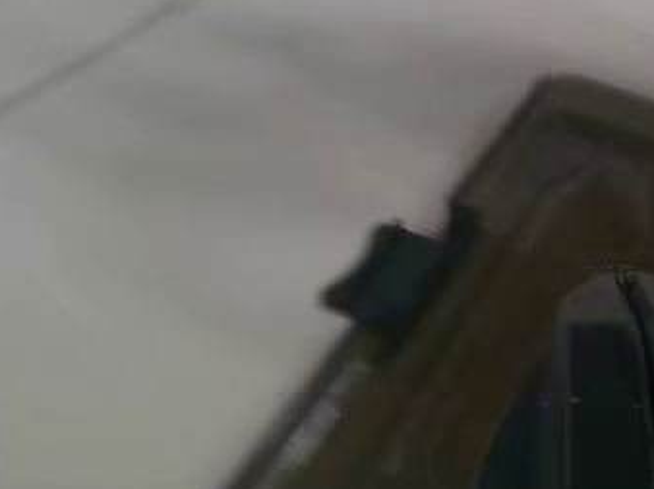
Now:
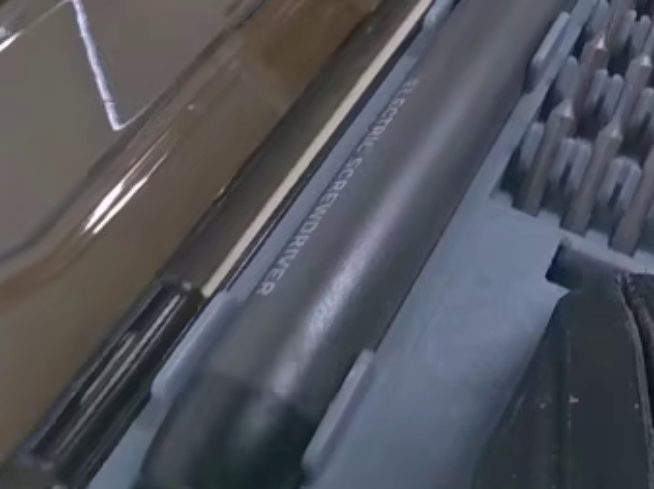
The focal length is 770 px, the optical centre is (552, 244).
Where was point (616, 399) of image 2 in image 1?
on the gripper
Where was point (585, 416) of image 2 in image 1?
on the gripper
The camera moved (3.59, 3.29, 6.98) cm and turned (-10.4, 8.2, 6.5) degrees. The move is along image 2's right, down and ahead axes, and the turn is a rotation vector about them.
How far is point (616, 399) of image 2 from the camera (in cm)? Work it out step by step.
Same point in image 1: it moves with the camera, so can't triangulate
Depth by eye ≈ 6.7 cm
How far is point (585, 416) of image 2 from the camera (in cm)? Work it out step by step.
Same point in image 1: it moves with the camera, so can't triangulate
Depth by eye ≈ 6.5 cm
